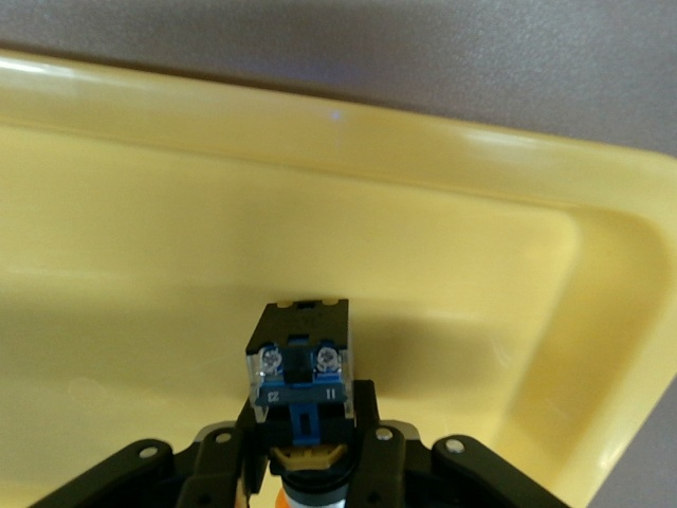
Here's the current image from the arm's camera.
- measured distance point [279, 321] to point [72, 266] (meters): 0.080
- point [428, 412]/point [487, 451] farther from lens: point [428, 412]
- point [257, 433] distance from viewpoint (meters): 0.125
